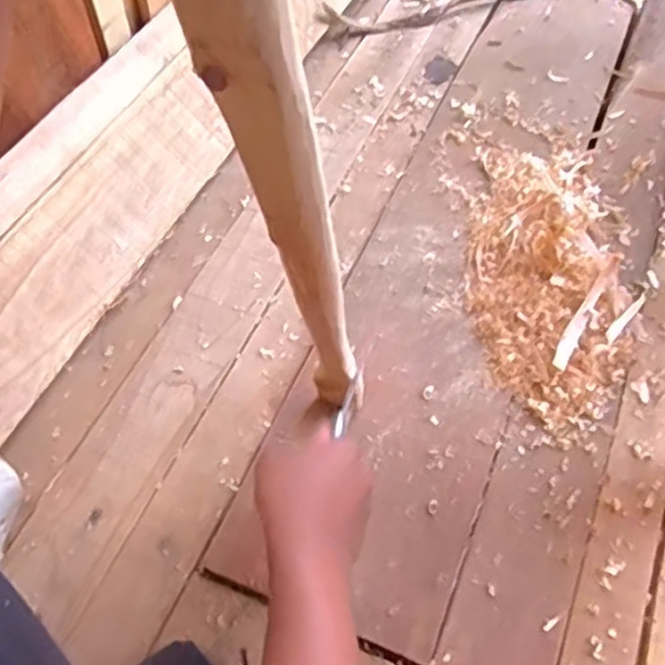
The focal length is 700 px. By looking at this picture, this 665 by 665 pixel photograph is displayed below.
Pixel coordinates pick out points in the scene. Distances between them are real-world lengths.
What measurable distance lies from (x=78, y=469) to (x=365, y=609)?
277mm

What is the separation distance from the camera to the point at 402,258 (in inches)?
30.16

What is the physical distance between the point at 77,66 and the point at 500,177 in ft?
1.624

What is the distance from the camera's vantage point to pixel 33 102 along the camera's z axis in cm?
71.2

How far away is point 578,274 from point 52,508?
0.537 metres

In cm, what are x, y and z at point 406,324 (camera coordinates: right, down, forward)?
(7.4, -0.8, 71.1)

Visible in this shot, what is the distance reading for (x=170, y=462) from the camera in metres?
0.635

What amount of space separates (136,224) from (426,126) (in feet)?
1.300

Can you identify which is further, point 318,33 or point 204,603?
point 318,33

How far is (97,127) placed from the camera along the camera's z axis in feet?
2.457

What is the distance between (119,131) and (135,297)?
0.183 metres

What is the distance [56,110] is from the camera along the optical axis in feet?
2.406

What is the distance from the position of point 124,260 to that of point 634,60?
0.745 m

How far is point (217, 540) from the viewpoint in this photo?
594 millimetres

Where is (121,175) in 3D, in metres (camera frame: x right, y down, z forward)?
(-0.224, -0.168, 0.740)

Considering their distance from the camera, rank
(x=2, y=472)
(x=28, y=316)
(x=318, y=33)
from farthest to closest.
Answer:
(x=318, y=33)
(x=28, y=316)
(x=2, y=472)

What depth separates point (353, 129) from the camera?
89.0 cm

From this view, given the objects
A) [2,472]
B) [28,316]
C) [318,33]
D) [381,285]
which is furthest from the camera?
[318,33]

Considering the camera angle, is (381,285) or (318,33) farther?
(318,33)

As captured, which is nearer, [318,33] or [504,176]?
[504,176]

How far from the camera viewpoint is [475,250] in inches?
30.12

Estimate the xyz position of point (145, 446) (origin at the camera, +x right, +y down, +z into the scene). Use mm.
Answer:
(-171, 104, 642)

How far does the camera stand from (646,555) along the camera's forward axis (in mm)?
594
